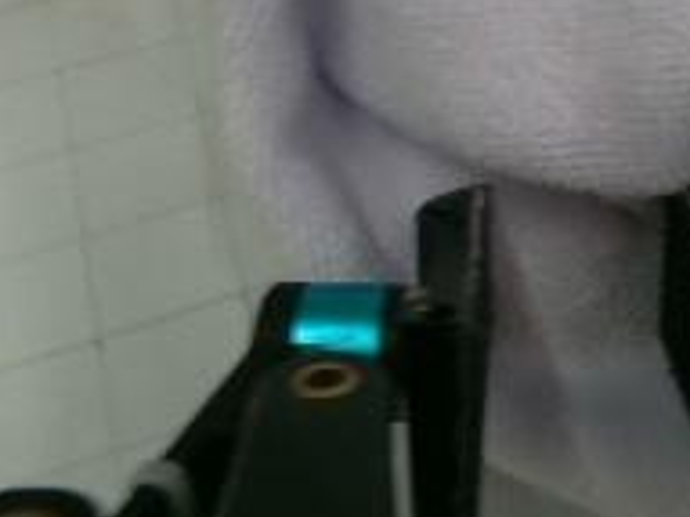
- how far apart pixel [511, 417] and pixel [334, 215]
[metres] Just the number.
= 0.036
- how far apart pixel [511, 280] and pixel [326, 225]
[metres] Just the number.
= 0.026
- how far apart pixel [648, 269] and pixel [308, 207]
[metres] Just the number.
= 0.046
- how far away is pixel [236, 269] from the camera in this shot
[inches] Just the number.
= 5.5
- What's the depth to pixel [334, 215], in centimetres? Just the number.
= 10.8
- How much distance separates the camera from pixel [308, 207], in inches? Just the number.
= 4.2
